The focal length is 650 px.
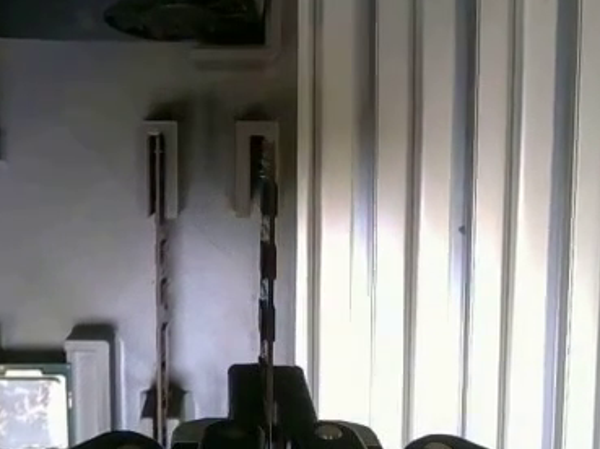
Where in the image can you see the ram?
[265, 262]

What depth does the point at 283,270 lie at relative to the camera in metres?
0.259

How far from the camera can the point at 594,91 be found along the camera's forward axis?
0.267 metres

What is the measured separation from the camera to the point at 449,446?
11.8 cm

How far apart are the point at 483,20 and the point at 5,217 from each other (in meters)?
0.203

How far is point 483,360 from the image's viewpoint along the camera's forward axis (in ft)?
0.913

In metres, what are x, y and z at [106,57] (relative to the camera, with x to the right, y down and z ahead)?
(-0.074, -0.064, 0.237)

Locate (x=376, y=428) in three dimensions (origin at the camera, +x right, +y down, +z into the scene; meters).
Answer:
(0.031, 0.084, 0.276)

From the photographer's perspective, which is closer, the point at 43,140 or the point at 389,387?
the point at 43,140

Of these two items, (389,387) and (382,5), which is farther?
(389,387)

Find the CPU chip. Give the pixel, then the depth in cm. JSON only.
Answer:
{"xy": [31, 410], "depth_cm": 24.3}

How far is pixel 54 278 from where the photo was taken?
0.248m

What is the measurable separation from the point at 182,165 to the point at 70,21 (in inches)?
2.84

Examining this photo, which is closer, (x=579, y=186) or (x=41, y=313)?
(x=41, y=313)

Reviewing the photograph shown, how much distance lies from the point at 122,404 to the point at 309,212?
108mm

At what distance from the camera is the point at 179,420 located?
0.256m

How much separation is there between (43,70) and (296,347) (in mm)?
149

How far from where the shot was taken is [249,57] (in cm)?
24.3

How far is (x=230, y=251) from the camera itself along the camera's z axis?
0.254 meters
